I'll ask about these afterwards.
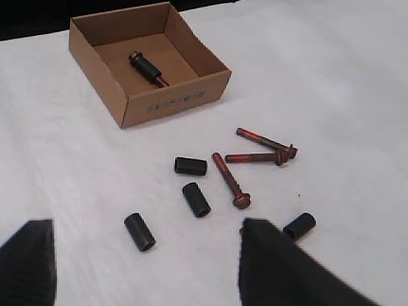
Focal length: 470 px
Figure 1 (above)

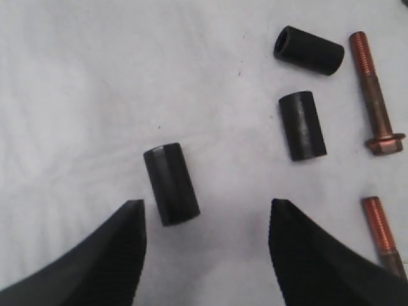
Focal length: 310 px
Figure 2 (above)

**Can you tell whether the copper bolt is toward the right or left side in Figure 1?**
right

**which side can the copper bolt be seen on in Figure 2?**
right

